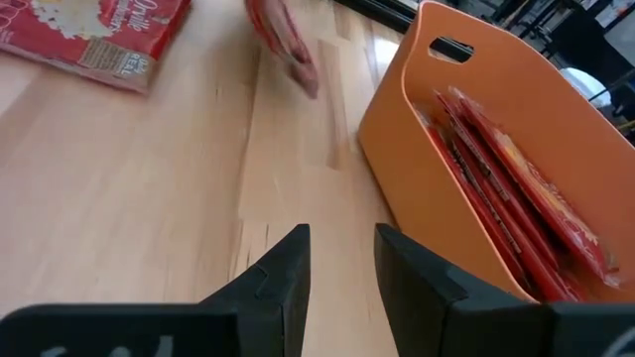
Would you need to add to the red packet at (591,254)'s x-coordinate to reach the centre's x?
Answer: no
If the red packet at (591,254) were slid sideways to the nearer side edge of the photo, which edge would it reach, left or right?
Answer: right
